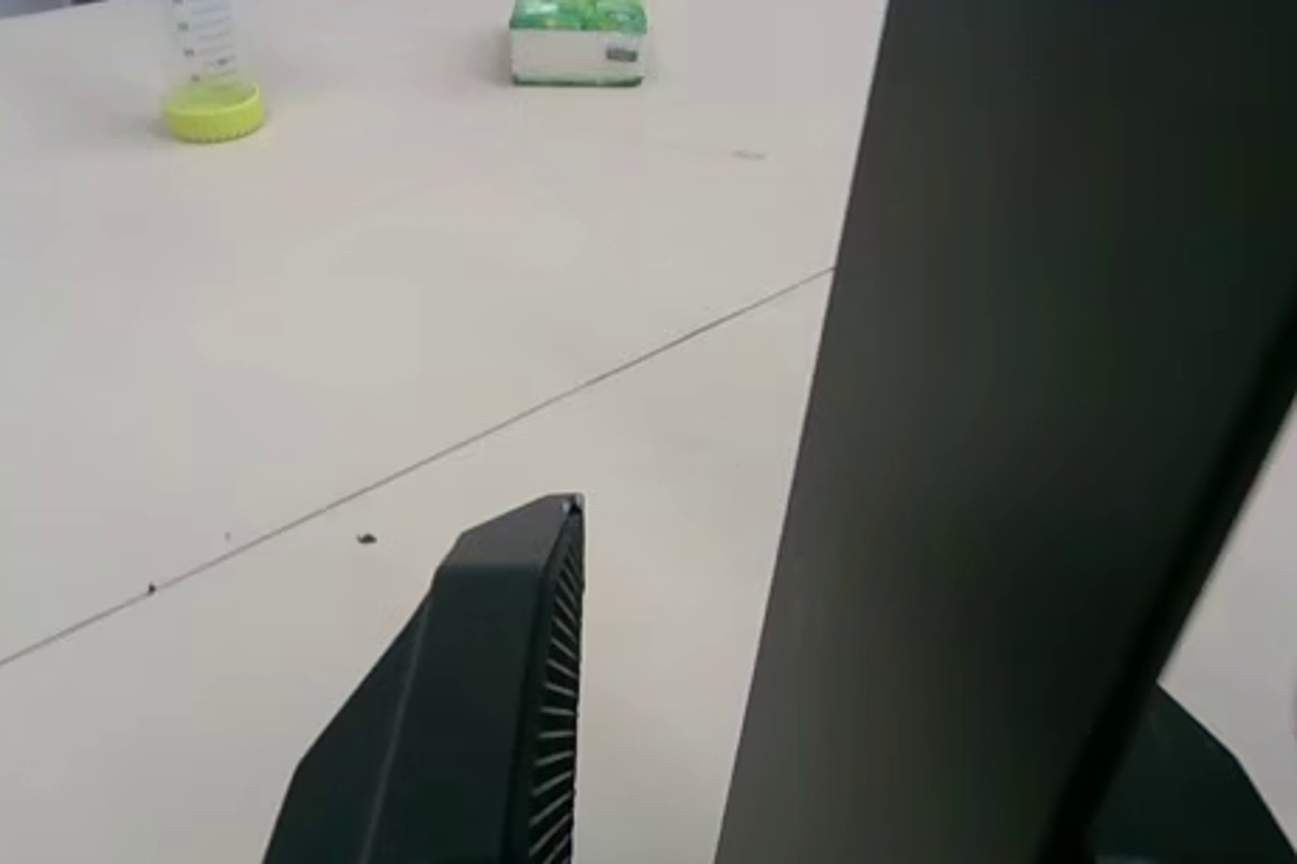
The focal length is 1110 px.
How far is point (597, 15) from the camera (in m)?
0.430
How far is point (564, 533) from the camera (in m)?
0.085
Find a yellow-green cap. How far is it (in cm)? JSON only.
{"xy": [206, 111], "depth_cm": 38.5}
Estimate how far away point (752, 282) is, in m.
0.309
